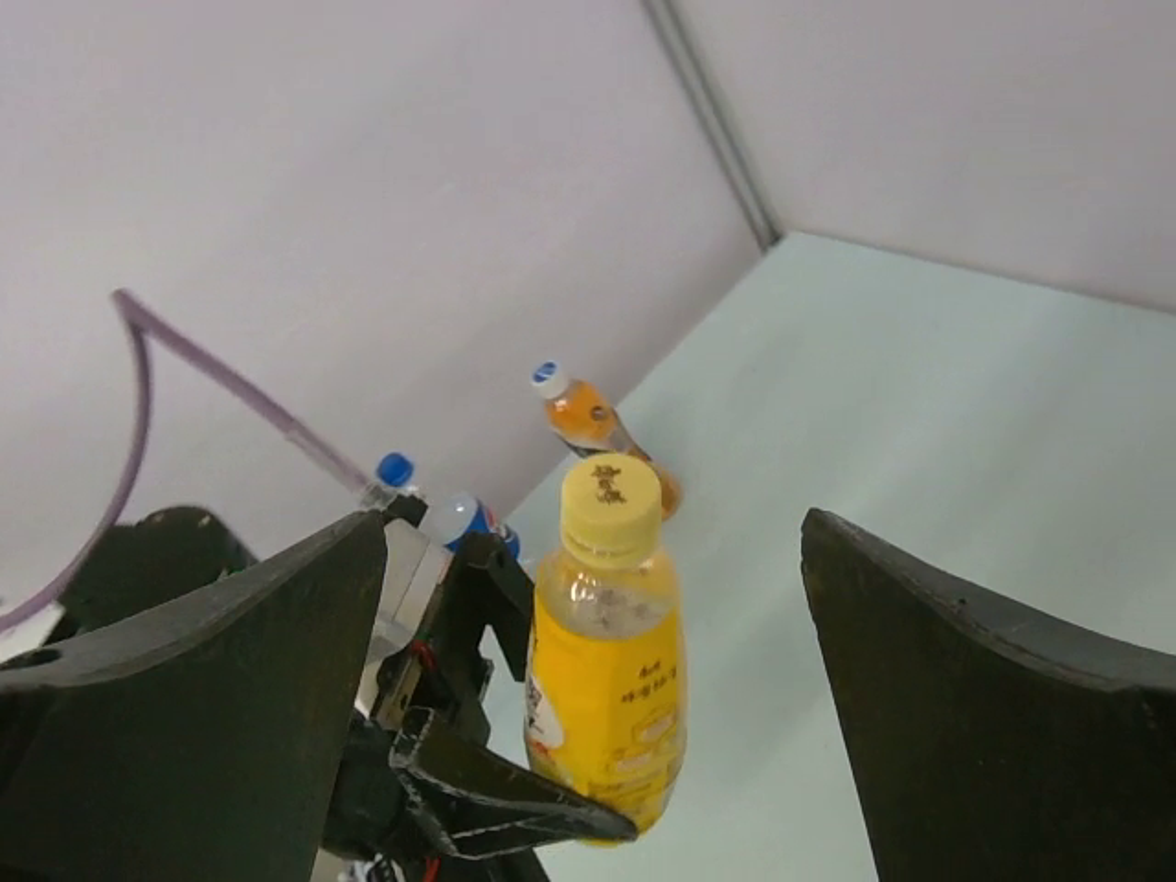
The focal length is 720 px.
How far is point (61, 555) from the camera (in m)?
0.715
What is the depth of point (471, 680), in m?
0.340
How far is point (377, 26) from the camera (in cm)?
67.3
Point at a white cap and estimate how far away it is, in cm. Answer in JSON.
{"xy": [548, 381], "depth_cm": 63.6}
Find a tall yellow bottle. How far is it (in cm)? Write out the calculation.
Position in the image: (607, 669)
Edge pixels: (532, 639), (683, 644)
Size in pixels = sqrt((683 - 532)**2 + (644 - 639)**2) = 151 px
Physical size ~ 5.4 cm
Depth = focal length * physical size / size in pixels = 720 * 5.4 / 151 = 25.7 cm
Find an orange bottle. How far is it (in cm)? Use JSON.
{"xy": [581, 414], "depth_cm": 65.1}
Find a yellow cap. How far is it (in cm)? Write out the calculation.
Position in the image: (610, 500)
Edge pixels: (610, 454), (610, 566)
Size in pixels = 566 - 454 = 112 px
Physical size ~ 3.4 cm
Depth = focal length * physical size / size in pixels = 720 * 3.4 / 112 = 21.9 cm
